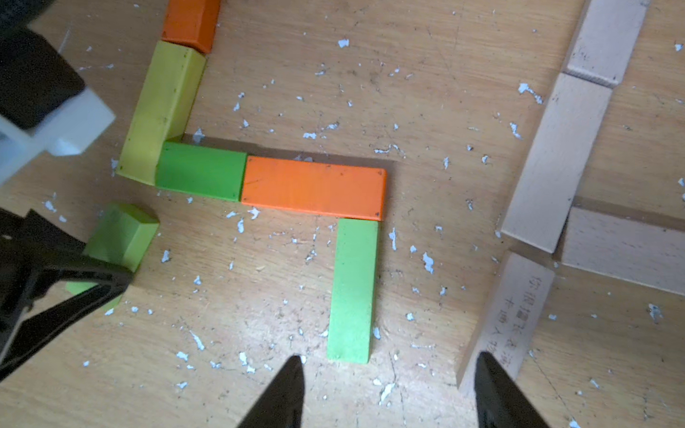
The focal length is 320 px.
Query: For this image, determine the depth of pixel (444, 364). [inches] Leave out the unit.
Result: 7.2
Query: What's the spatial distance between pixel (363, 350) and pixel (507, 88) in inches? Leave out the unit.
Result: 6.6
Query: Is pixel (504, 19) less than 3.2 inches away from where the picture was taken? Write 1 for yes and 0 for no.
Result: 0
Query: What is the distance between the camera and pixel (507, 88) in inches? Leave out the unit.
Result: 7.0
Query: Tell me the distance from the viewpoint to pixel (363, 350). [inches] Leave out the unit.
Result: 7.3
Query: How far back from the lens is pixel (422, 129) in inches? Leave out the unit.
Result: 7.5
